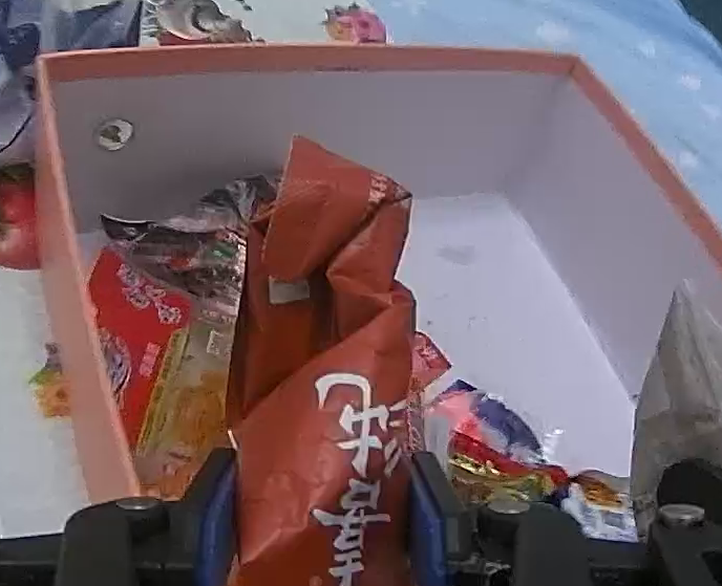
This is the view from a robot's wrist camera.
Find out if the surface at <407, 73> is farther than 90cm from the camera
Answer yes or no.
no
